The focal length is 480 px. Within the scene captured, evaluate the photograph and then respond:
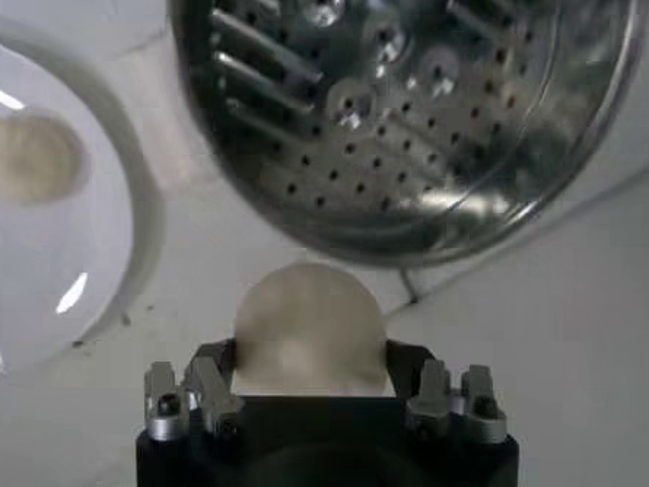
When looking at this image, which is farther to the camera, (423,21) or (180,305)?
(180,305)

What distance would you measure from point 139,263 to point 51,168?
12.5 cm

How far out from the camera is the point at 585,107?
1.068 feet

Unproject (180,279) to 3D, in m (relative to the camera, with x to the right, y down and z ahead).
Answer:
(-0.157, 0.039, 0.506)

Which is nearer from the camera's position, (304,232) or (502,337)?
(304,232)

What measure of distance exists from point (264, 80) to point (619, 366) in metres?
0.551

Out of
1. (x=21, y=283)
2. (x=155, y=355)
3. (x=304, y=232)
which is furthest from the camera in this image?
(x=155, y=355)

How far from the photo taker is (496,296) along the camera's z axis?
597 mm

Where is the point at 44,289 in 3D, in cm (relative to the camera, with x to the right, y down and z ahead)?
(-28.5, 4.7, 46.4)

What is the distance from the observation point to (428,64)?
356mm

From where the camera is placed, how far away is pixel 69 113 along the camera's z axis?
0.410m

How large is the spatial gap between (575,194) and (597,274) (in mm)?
105

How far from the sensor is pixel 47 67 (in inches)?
16.10

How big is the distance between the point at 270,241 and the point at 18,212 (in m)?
0.252

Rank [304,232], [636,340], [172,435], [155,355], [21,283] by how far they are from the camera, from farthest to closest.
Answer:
[636,340]
[155,355]
[21,283]
[304,232]
[172,435]

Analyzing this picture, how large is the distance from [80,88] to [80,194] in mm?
99

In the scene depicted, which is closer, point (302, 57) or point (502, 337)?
point (302, 57)

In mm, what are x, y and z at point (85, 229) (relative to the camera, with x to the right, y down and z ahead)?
(-235, -13, 451)

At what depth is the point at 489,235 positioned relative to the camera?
13.00 inches

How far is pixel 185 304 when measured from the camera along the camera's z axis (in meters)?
0.516

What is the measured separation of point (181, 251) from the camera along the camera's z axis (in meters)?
0.497

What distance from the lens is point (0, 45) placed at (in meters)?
0.380

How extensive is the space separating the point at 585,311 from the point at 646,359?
0.342 ft
